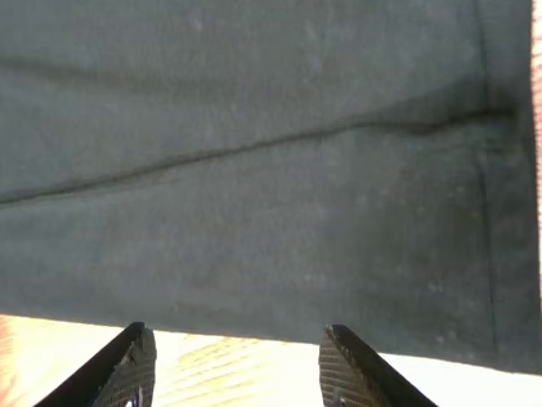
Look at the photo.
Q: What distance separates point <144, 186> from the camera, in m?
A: around 0.257 m
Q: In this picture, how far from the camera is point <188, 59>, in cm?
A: around 21.7 cm
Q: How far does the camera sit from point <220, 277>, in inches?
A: around 10.2 in
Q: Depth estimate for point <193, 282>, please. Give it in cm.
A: around 27.1 cm
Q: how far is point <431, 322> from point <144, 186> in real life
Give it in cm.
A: around 18.0 cm
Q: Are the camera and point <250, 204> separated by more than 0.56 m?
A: nope
